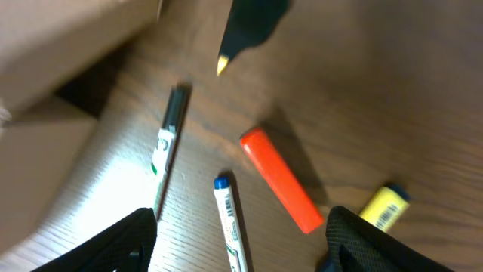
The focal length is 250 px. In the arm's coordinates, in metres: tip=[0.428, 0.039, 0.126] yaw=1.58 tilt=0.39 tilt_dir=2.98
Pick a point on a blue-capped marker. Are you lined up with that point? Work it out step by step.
Blue-capped marker: pixel (223, 195)
Going straight down, the gripper lands at: (230, 166)
Gap right in the picture ~ -0.005 m
Gap up in the picture ~ -0.023 m
Picture right, in the arm's axes = (cos(yaw), sin(yaw)) = (cos(1.58), sin(1.58)) = (-0.009, 1.000)
Picture up, in the arm's axes = (-sin(yaw), cos(yaw)) = (-1.000, -0.009)
Move = gap right * picture right + gap up * picture up = -0.005 * (-0.009, 1.000) + (-0.023) * (-1.000, -0.009) = (0.023, -0.005) m
Target = tip + move = (0.428, 0.039) + (0.023, -0.005) = (0.451, 0.034) m
Length of the move = sqrt(0.023**2 + (-0.005)**2) = 0.024 m
Lined up (within 0.02 m)? 0.024 >= 0.02, so no
